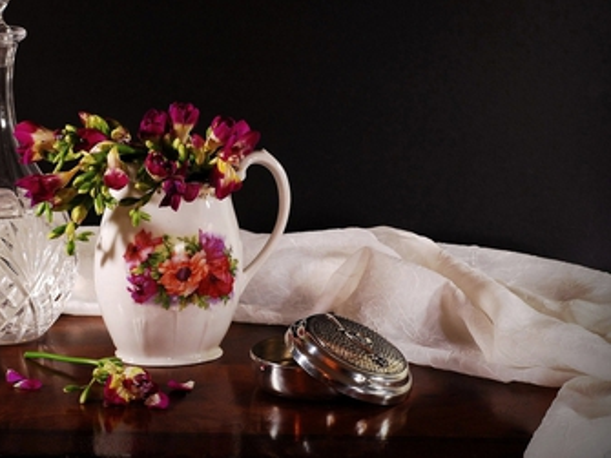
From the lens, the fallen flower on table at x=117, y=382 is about 118.9 cm away.
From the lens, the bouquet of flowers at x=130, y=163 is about 123.7 cm away.
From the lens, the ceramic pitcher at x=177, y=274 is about 122.6 cm away.
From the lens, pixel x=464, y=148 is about 168.8 cm away.
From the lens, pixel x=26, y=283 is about 130.4 cm away.
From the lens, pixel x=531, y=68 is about 166.6 cm away.
